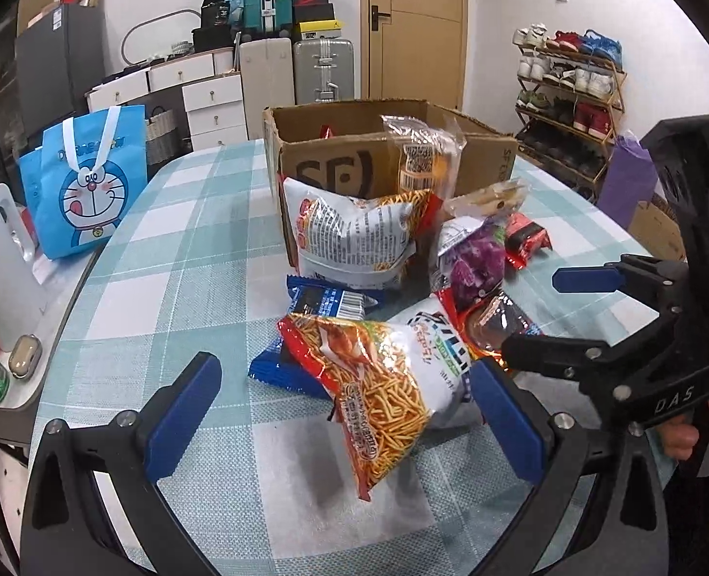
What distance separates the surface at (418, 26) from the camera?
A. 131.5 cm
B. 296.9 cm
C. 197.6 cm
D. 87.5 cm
C.
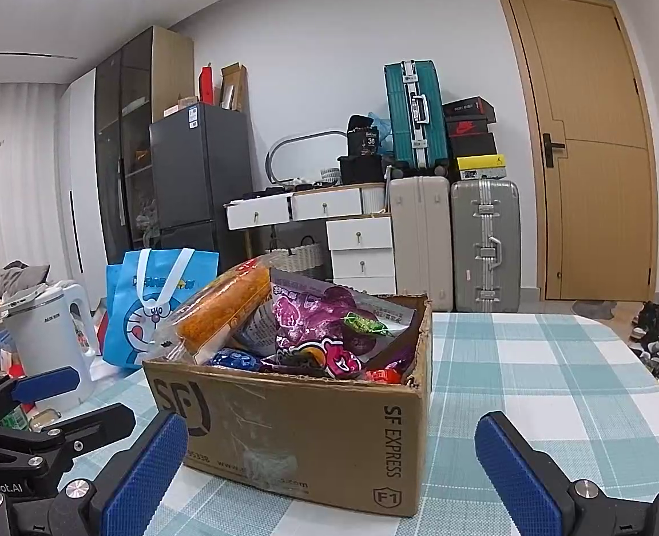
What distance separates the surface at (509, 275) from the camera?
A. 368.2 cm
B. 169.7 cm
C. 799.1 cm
B.
